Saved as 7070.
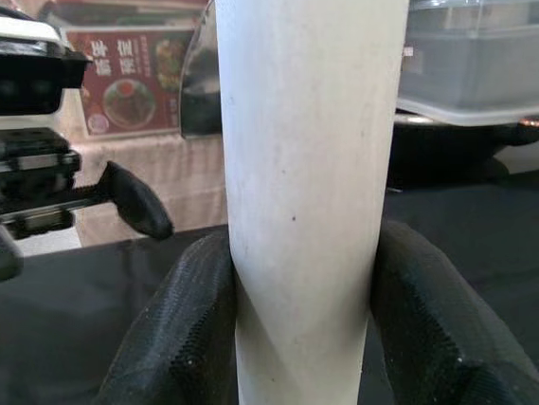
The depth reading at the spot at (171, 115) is 67.6 cm.
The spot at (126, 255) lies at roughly 38.4 cm from the camera.
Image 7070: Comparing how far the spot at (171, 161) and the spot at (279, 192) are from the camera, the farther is the spot at (171, 161).
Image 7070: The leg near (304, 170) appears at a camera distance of 6.7 cm.
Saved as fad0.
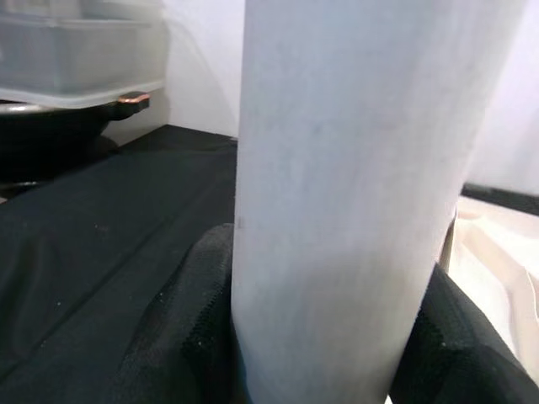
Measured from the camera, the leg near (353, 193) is 5.1 cm away.
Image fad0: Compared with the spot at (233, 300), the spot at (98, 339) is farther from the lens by 16.9 cm.
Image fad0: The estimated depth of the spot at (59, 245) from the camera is 30.1 cm.
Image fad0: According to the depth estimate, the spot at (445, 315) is 6.1 cm from the camera.
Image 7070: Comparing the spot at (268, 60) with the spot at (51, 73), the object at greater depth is the spot at (51, 73).
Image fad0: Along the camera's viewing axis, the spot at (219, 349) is 6.1 cm out.
